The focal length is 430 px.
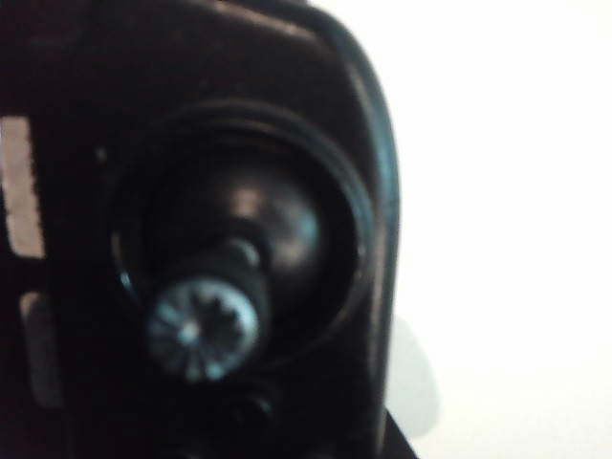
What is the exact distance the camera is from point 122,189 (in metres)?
0.057

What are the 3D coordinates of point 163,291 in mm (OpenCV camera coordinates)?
(-17, 7, 50)

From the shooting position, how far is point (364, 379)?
0.059 meters

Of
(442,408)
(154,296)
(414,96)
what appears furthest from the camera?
(442,408)

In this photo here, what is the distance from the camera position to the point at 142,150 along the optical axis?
5.5 centimetres

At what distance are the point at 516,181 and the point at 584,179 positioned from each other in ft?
0.046

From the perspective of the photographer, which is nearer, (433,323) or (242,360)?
(242,360)

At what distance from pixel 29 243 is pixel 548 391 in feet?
0.374

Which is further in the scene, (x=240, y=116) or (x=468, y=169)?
(x=468, y=169)

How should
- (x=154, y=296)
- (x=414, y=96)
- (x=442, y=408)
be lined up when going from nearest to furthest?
(x=154, y=296) < (x=414, y=96) < (x=442, y=408)

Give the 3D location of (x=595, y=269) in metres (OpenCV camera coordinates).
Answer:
(0.063, 0.009, 0.096)

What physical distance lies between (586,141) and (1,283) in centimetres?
10.6

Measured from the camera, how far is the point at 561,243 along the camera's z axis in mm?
94

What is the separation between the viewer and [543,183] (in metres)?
0.090

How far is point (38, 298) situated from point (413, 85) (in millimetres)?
73

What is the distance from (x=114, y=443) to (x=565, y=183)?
0.095 meters

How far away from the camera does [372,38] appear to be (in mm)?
80

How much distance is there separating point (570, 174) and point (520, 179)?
10 mm

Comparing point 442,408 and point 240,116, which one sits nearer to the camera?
point 240,116

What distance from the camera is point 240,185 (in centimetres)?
5.5

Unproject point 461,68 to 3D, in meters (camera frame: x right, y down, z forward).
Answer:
(0.028, -0.030, 0.082)

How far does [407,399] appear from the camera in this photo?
107mm

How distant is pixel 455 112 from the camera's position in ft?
0.276
